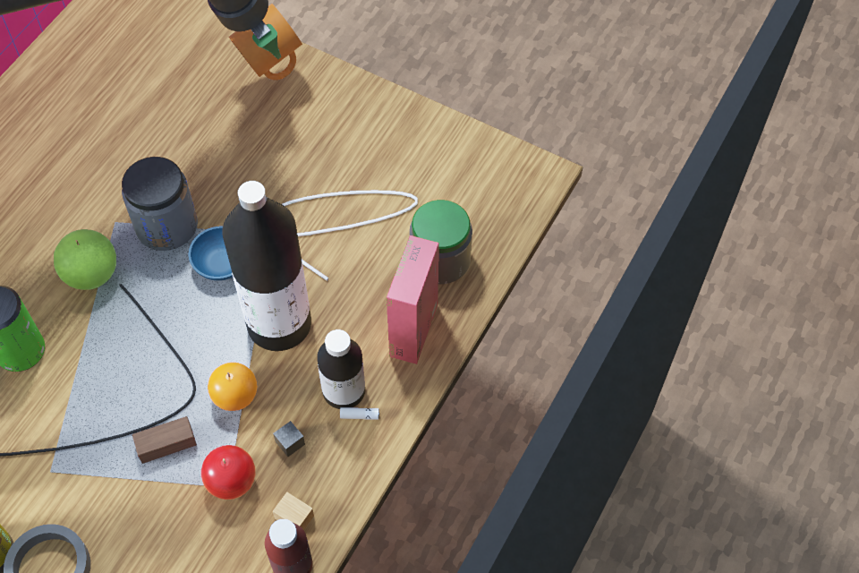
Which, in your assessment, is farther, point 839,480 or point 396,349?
point 839,480

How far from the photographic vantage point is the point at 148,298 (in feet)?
5.529

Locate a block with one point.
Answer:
(293,510)

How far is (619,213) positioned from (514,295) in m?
0.298

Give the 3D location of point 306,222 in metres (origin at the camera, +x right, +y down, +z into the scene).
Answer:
(-0.175, -0.091, 1.750)

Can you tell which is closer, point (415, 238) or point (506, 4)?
point (415, 238)

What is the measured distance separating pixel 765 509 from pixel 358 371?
103.2 cm

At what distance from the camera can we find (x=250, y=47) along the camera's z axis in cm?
175.9

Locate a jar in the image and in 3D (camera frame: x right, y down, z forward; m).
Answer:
(159,203), at (-0.357, -0.109, 1.628)

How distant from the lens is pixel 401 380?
5.335 feet

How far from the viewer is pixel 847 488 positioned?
7.398 ft

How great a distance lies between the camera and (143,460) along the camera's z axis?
5.109ft

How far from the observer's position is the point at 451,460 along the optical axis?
2278 millimetres

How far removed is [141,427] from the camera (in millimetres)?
1585

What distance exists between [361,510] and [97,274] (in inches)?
18.81

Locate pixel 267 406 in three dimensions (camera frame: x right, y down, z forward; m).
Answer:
(-0.211, 0.157, 1.606)

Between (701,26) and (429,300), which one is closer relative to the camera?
(429,300)

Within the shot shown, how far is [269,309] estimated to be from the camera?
154.6cm

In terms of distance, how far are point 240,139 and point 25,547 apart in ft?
2.169
